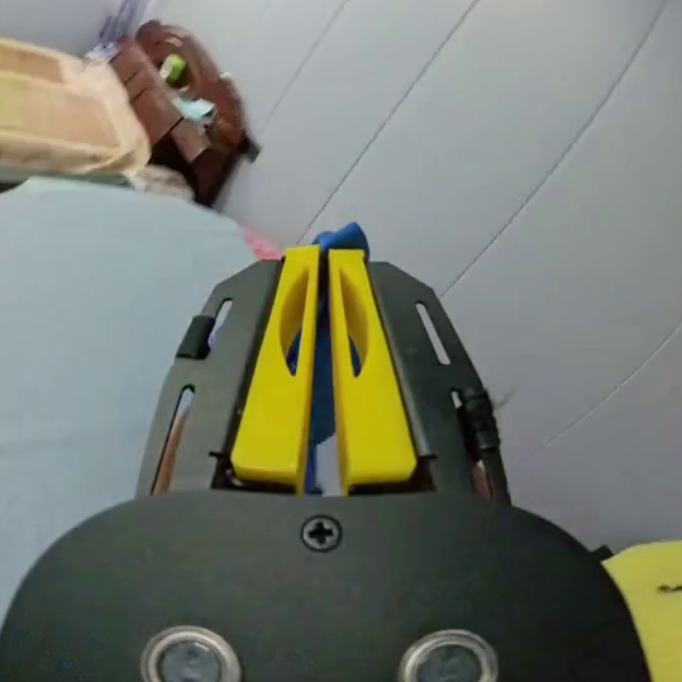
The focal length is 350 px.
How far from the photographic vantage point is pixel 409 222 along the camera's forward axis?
41.27 inches

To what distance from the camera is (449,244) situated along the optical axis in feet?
3.260

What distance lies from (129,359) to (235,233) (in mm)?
671

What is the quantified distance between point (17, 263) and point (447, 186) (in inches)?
45.23

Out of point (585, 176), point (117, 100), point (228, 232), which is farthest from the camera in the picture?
point (117, 100)

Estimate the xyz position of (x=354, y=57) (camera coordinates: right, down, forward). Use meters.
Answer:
(0.065, -1.048, 1.046)

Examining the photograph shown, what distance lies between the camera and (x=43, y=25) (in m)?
1.410

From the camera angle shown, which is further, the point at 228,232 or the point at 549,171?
the point at 228,232

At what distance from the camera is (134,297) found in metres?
0.739

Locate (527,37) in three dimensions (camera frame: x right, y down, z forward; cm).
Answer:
(60.4, -88.4, 73.2)

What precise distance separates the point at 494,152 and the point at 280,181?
0.842 m

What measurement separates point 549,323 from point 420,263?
0.417m

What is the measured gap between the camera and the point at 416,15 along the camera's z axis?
888 mm

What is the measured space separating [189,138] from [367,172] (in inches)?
37.99

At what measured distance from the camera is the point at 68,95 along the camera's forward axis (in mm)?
1330

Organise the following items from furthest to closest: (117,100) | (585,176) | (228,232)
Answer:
(117,100) > (228,232) > (585,176)

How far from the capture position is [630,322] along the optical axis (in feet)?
2.501

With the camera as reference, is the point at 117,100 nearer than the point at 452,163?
No

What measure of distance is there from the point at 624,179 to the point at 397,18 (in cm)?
96.7

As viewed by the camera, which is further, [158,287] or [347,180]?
[347,180]

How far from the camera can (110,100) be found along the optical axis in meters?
1.564

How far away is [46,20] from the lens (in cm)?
139.2

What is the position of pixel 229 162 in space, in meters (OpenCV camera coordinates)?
(-0.544, -0.843, 1.508)
